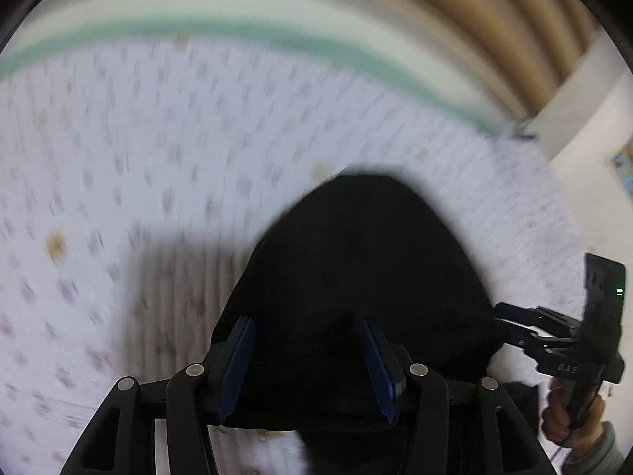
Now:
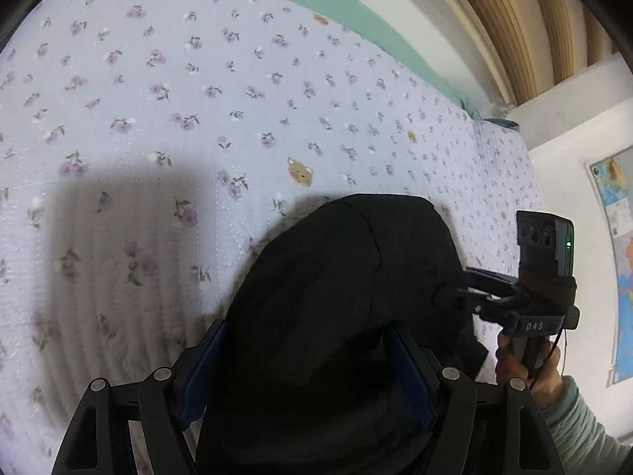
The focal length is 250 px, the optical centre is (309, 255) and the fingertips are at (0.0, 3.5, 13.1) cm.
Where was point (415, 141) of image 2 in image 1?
[424, 158]
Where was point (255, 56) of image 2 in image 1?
[284, 105]
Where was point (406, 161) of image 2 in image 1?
[419, 177]
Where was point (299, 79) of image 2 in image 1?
[317, 118]
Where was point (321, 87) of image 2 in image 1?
[336, 123]
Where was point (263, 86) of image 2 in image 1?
[290, 128]
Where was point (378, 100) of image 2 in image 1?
[387, 127]
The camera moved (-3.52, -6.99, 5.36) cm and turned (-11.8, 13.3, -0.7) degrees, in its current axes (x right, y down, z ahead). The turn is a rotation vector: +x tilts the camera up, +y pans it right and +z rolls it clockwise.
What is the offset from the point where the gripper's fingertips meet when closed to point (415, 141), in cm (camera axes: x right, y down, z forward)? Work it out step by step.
In image 1: (424, 158)
Lens distortion: noticeable, but triangulation still works here
Without the rotation = (424, 158) rotated by (11.8, -13.3, 0.7) degrees = (369, 105)
Parallax in x = 369 − 415 = -46 px
Pixels from centre = 369 − 309 = 60 px
Depth = (focal length × move right − pixels from centre × move ahead) / parallax = (250 × (-3.52) − 60 × 5.36) / (-46) = (-880 − 321.6) / (-46) = -1201.6 / (-46) = 26.1 cm
Right of the camera ≈ 12.8 cm
Down from the camera ≈ -13.8 cm
From the fingertips = (right, down, depth) − fingertips = (12.8, -13.8, 26.1) − (0.0, 3.5, 13.1) = (12.8, -17.3, 13.0) cm
Between the fingers? no
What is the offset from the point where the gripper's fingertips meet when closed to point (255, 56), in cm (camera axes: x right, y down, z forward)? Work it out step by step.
In image 1: (284, 105)
Lens distortion: too large to triangulate
Depth by eye ≈ 14.4 cm
Right of the camera ≈ -4.2 cm
Down from the camera ≈ -15.5 cm
From the fingertips = (right, down, depth) − fingertips = (-4.2, -15.5, 14.4) − (0.0, 3.5, 13.1) = (-4.2, -19.0, 1.3) cm
Between the fingers? no
